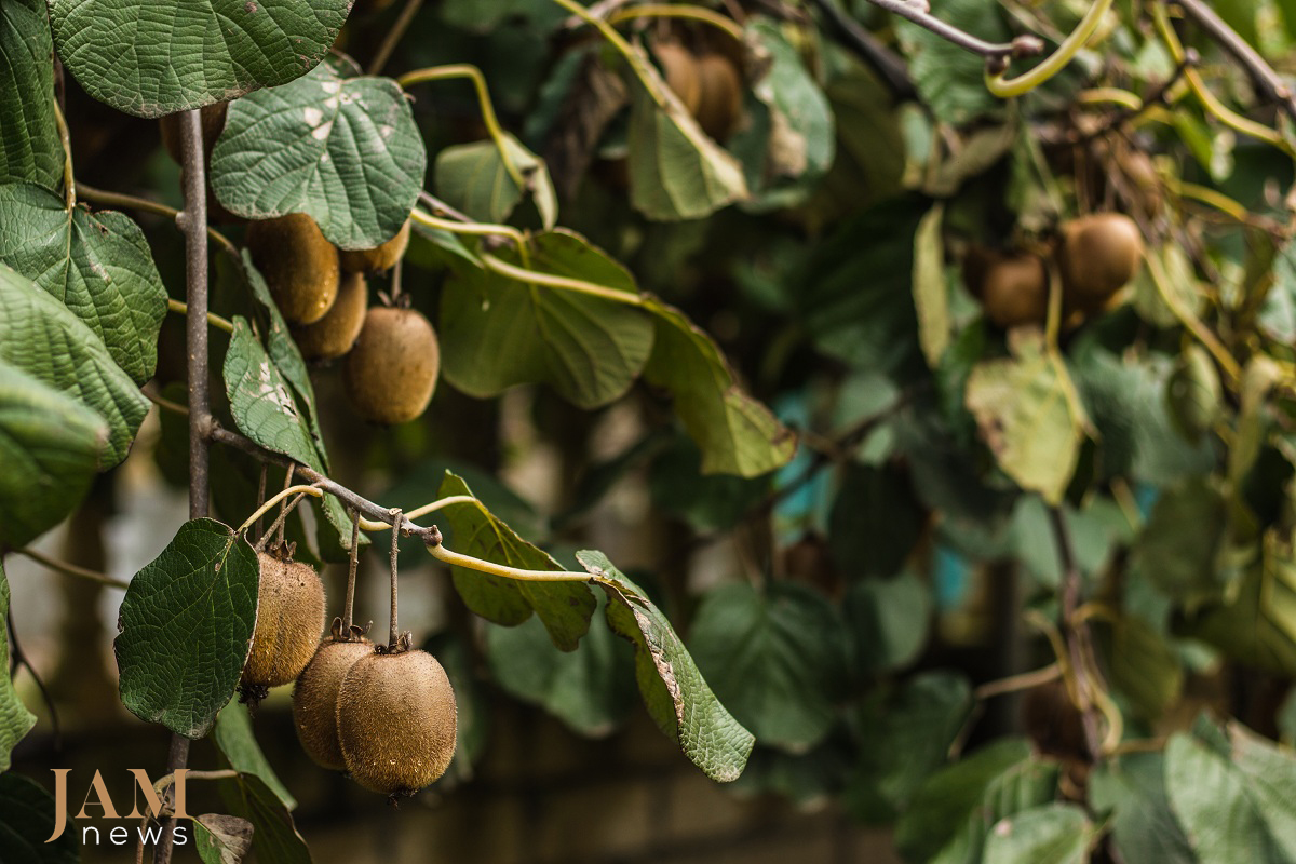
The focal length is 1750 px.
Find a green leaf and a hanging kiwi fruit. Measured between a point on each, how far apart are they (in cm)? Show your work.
Green leaf: at (672, 677), depth ≈ 71.2 cm
Hanging kiwi fruit: at (283, 624), depth ≈ 70.6 cm
Gap across the image ≈ 15.8 cm
Depth gap = 71.2 − 70.6 = 0.6 cm
Distance = √(gap across the image² + depth gap²) = √(15.8² + 0.6²) = 15.8 cm
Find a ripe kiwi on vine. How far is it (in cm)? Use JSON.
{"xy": [396, 720], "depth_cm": 69.3}
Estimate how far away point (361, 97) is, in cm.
79.8
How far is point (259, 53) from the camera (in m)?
0.712
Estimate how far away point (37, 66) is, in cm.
73.1
